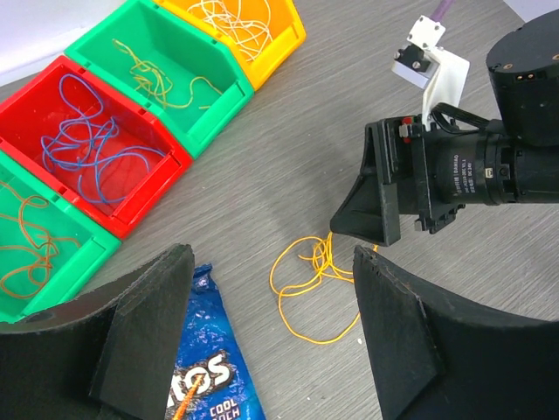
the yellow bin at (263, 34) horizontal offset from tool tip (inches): left by 0.7
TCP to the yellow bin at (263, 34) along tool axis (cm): 42.3
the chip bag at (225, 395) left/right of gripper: left
